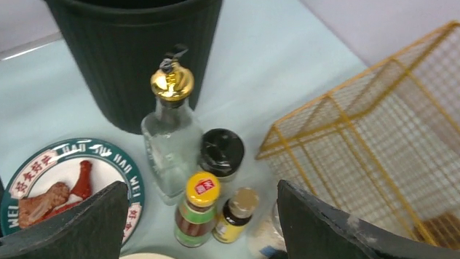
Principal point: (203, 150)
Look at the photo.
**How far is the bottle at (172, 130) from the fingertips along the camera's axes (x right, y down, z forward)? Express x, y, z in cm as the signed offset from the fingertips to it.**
(-3.0, -3.7, 15.8)

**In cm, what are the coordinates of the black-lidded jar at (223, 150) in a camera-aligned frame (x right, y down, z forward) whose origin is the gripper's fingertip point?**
(2.6, -1.7, 25.2)

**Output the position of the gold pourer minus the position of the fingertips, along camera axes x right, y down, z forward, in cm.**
(-2.5, -7.4, 10.5)

